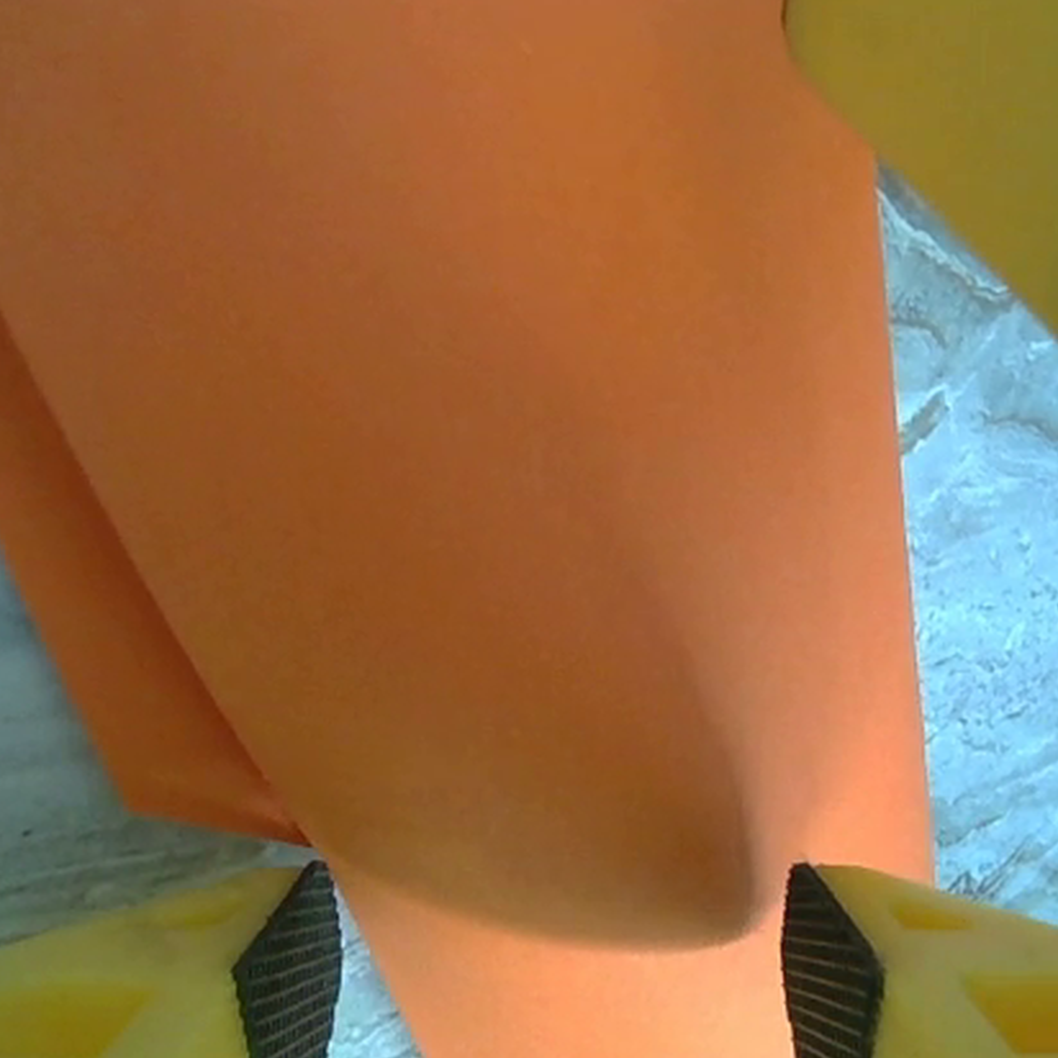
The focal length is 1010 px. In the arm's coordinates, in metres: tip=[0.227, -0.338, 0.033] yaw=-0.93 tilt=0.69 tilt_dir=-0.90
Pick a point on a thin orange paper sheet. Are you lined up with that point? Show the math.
Thin orange paper sheet: at (422, 263)
Spot straight below the gripper: (460, 828)
Gap right in the image ≈ 0.000 m
Gap up in the image ≈ 0.057 m
Image right, in the arm's axes = (cos(yaw), sin(yaw)) = (cos(-0.93), sin(-0.93)) = (0.598, -0.802)
Image up, in the arm's axes = (-sin(yaw), cos(yaw)) = (0.802, 0.598)
Move = gap right * image right + gap up * image up = 0.000 * (0.598, -0.802) + 0.057 * (0.802, 0.598) = (0.046, 0.034) m
New position = tip + move = (0.227, -0.338) + (0.046, 0.034) = (0.273, -0.304) m
Distance to move = sqrt(0.046^2 + 0.034^2) = 0.057 m
Lined up (within 0.02 m)? 0.057 >= 0.02, so no
